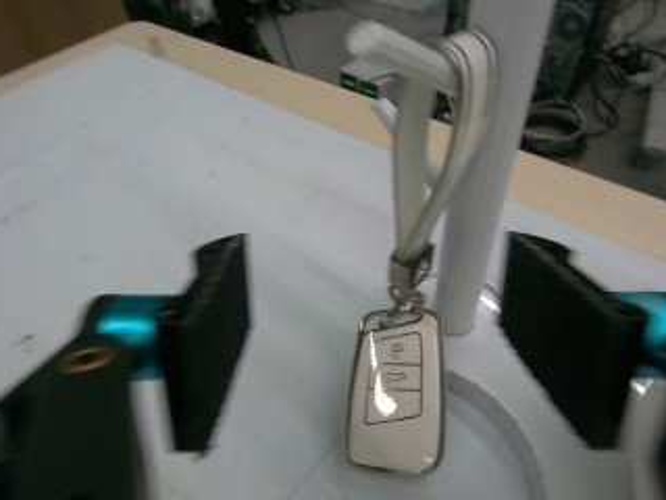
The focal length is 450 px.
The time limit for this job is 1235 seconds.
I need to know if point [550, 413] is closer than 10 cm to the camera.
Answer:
No
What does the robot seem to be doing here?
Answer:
It seems to be either reaching for the key fob hanging on the stand or backing away after hanging it there.
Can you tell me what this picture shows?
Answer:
A white key fob with silver trim hangs by a pale strap from a peg on a white stand, with two black gripper jaws on either side and a light-coloured table beneath.
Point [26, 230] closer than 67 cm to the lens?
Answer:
Yes
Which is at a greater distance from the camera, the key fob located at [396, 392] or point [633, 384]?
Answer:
The key fob located at [396, 392] is more distant.
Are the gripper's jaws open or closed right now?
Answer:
The gripper is open, with a wide gap between its two black jaws.
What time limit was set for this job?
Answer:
1235 seconds
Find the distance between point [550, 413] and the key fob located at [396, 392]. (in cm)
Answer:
Around 6 cm, point to point.
